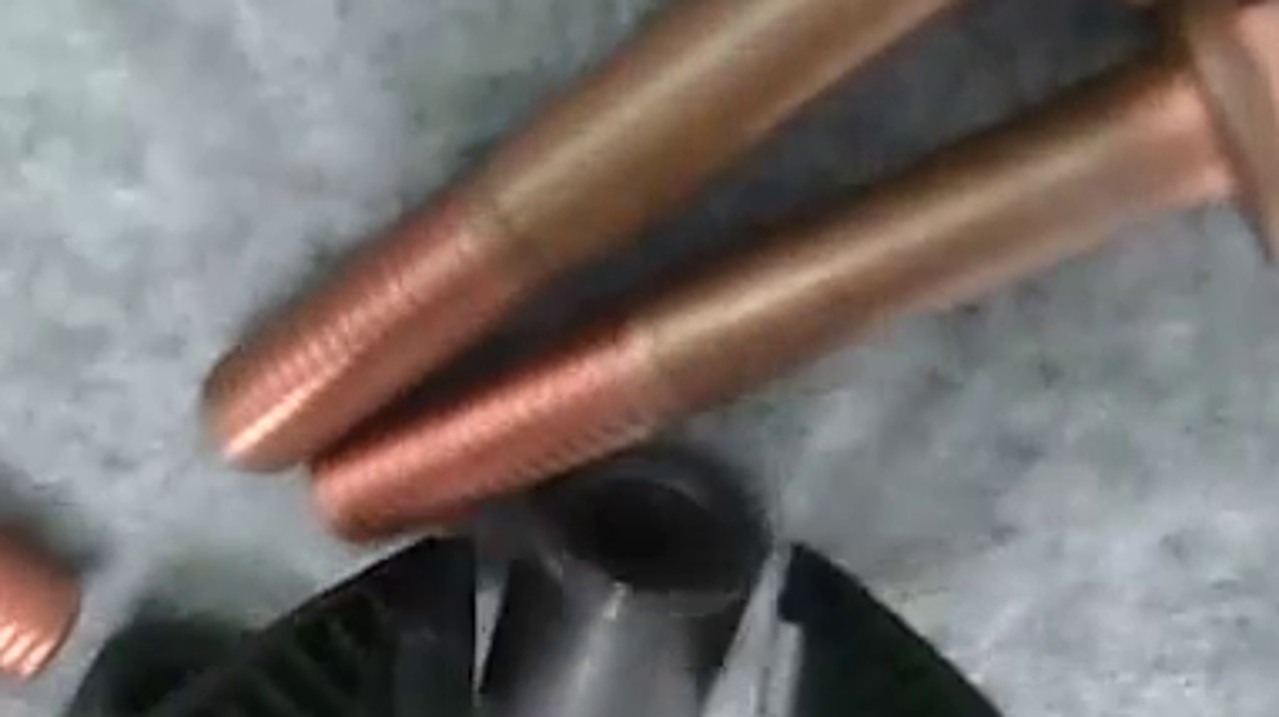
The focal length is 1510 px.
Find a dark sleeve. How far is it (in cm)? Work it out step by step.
Pixel: (594, 685)
Opposite edges: (490, 639), (711, 695)
Apparent span = √((711 - 490)² + (695 - 639)²) = 228 px
Actual span ≈ 1.7 cm
Depth = focal length × actual span / apparent span = 1510 × 1.7 / 228 = 11.3 cm
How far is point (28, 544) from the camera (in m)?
0.120
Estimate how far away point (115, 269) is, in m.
0.107
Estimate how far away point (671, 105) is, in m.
0.090
